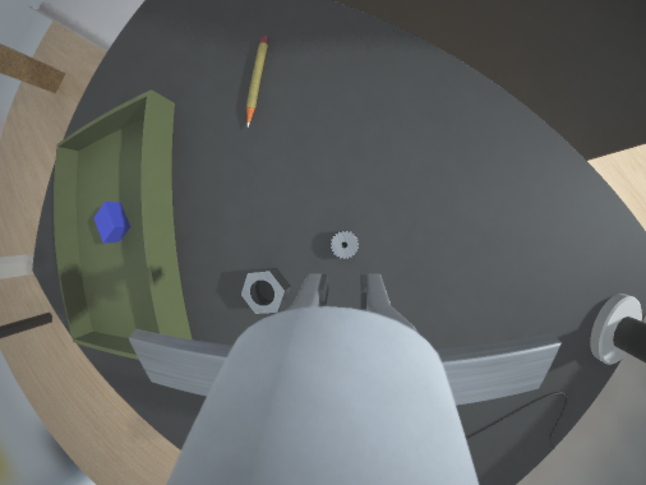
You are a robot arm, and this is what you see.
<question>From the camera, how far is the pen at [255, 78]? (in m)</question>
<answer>0.252 m</answer>
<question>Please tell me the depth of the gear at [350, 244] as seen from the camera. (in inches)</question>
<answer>9.6 in</answer>
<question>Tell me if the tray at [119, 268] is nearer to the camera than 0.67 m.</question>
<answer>Yes</answer>
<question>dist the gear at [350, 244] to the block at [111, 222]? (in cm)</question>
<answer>27.8 cm</answer>
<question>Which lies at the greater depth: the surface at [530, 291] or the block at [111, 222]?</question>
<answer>The block at [111, 222]</answer>
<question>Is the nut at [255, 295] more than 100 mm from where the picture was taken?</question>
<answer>Yes</answer>
